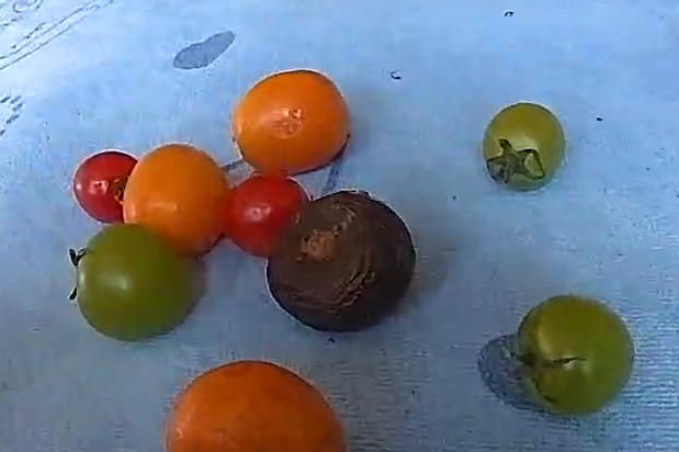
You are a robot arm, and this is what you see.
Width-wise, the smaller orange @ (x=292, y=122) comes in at 1.6 inches.
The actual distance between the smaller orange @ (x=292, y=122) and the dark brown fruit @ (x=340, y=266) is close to 2.9 inches.
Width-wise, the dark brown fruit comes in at 1.5 inches.
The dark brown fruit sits 7.0 inches from the camera.
